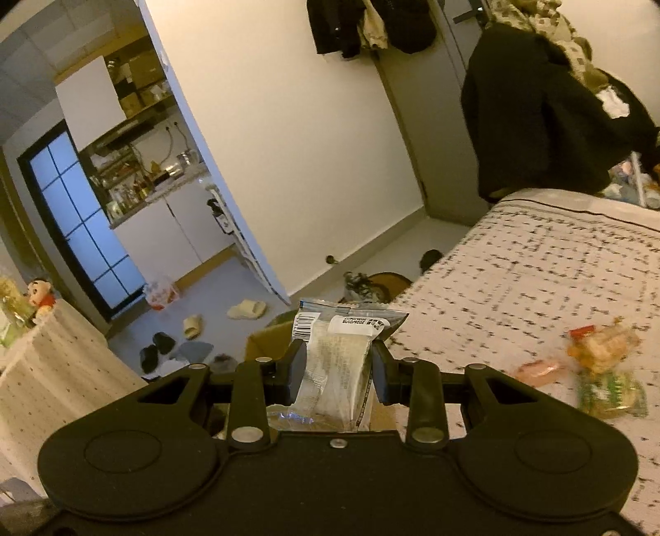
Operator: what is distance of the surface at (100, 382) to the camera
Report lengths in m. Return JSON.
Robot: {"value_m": 0.48}
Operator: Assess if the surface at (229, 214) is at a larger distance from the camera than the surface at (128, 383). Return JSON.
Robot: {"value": true}
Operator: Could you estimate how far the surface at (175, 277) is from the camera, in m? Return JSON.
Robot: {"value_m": 2.26}
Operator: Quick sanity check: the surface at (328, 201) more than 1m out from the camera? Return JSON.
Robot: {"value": true}
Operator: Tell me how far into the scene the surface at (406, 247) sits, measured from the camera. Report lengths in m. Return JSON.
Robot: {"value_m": 1.53}
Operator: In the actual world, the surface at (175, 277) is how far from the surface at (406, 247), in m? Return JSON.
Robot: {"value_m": 1.83}
